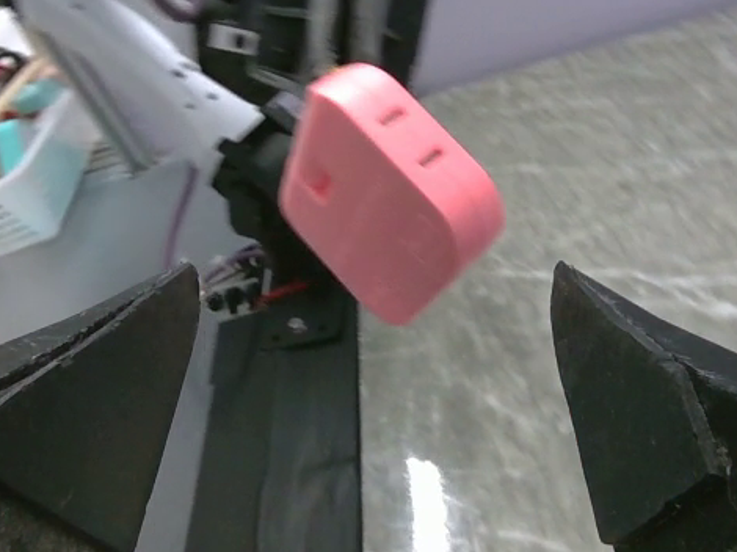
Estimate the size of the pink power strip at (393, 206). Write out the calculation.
Physical span: about 5.3 cm
Opposite edges: (302, 114), (459, 272)
Apparent span = sqrt((459 - 302)^2 + (272 - 114)^2) = 223 px
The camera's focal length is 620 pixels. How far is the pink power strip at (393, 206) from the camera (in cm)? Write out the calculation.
Distance = focal length * physical span / apparent span = 620 * 5.3 / 223 = 14.7 cm
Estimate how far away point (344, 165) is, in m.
0.146
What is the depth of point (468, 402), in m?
0.422
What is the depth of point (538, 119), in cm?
64.6
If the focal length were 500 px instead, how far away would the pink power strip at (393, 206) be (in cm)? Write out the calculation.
Distance = focal length * physical span / apparent span = 500 * 5.3 / 223 = 11.9 cm
